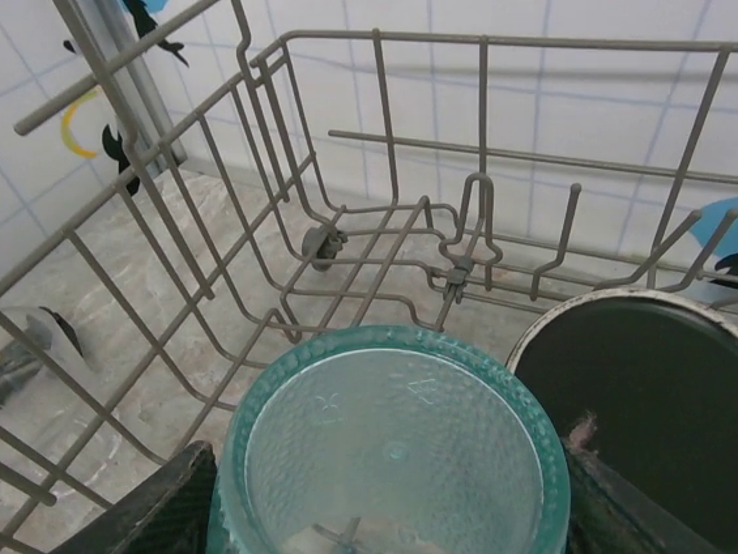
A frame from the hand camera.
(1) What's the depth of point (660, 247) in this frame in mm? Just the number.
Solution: 350
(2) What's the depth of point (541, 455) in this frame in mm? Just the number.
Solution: 85
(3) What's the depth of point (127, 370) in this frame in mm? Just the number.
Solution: 359
